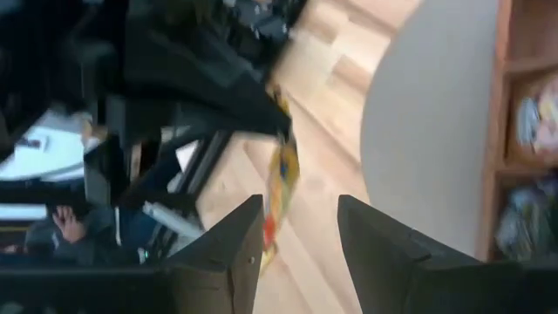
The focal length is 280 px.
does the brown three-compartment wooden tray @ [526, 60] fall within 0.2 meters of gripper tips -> Nope
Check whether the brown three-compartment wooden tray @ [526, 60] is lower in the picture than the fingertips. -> Nope
